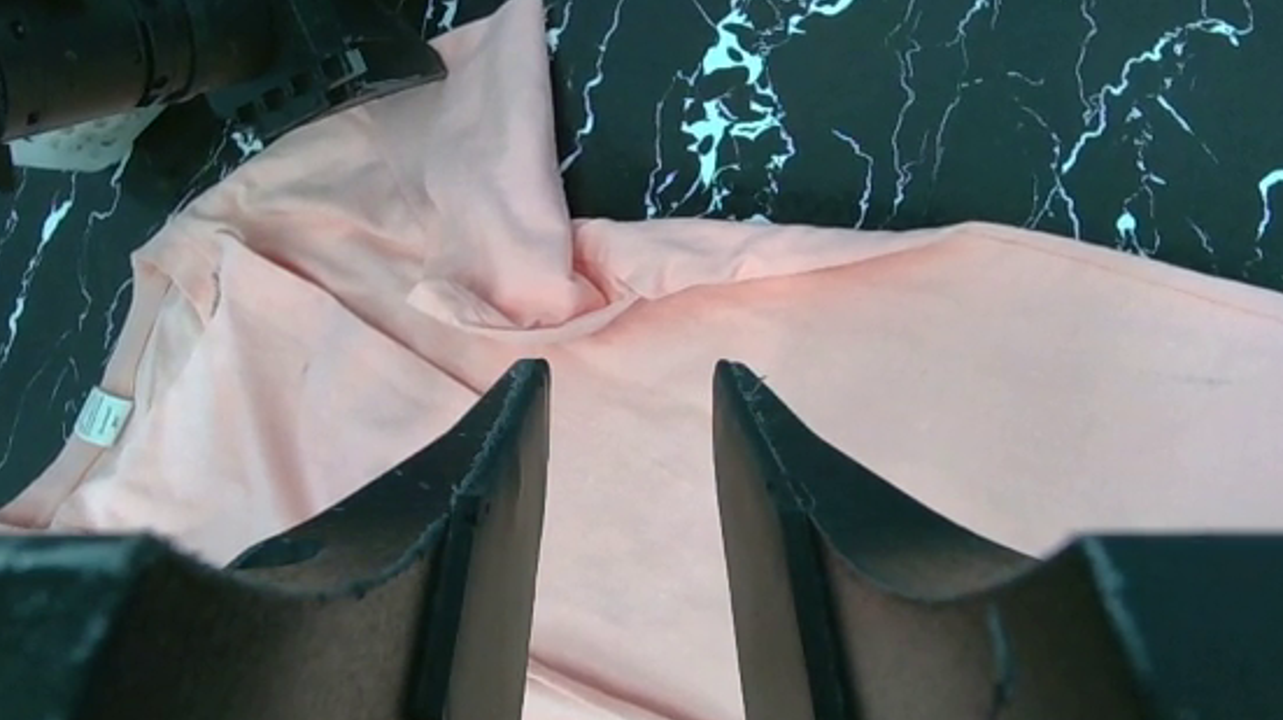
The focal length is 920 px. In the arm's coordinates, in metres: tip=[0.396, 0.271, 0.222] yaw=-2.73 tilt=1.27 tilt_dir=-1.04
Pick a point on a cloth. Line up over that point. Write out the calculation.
Cloth: pixel (1051, 385)
Where the gripper would land: (845, 511)
Error right in the picture ≈ 0.073 m
Error up in the picture ≈ 0.038 m
Picture right, in the arm's axes = (cos(yaw), sin(yaw)) = (cos(-2.73), sin(-2.73)) = (-0.916, -0.400)
Picture up, in the arm's axes = (-sin(yaw), cos(yaw)) = (0.400, -0.916)
Move = error right × picture right + error up × picture up = 0.073 × (-0.916, -0.400) + 0.038 × (0.400, -0.916) = (-0.052, -0.064) m
Target = tip + move = (0.396, 0.271) + (-0.052, -0.064) = (0.344, 0.207) m
Length of the move = √((-0.052)² + (-0.064)²) = 0.082 m
Lined up before moving (within 0.02 m)? 0.082 ≥ 0.02, so no
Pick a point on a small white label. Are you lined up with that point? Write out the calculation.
Small white label: pixel (103, 418)
Where the gripper would land: (845, 511)
Error right in the picture ≈ -0.367 m
Error up in the picture ≈ 0.062 m
Picture right, in the arm's axes = (cos(yaw), sin(yaw)) = (cos(-2.73), sin(-2.73)) = (-0.916, -0.400)
Picture up, in the arm's axes = (-sin(yaw), cos(yaw)) = (0.400, -0.916)
Move = error right × picture right + error up × picture up = -0.367 × (-0.916, -0.400) + 0.062 × (0.400, -0.916) = (0.361, 0.090) m
Target = tip + move = (0.396, 0.271) + (0.361, 0.090) = (0.757, 0.361) m
Length of the move = √(0.361² + 0.090²) = 0.372 m
Lined up (within 0.02 m)? 0.372 ≥ 0.02, so no
